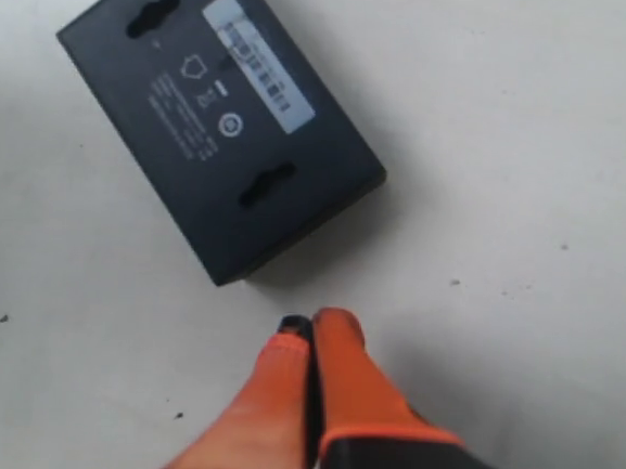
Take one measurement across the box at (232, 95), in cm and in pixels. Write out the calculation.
Real span ≈ 5.1 cm
Edges: (138, 160), (299, 51)
Apparent span = √((299 − 138)² + (160 − 51)²) = 194 px
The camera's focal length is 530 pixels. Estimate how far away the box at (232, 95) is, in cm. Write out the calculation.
Depth = focal length × real span ÷ apparent span = 530 × 5.1 ÷ 194 = 13.9 cm
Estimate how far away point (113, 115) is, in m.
0.145
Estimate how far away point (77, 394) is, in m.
0.166
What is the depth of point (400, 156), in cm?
15.6
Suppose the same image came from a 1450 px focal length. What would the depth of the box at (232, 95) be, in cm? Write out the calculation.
Depth = focal length × real span ÷ apparent span = 1450 × 5.1 ÷ 194 = 38.1 cm
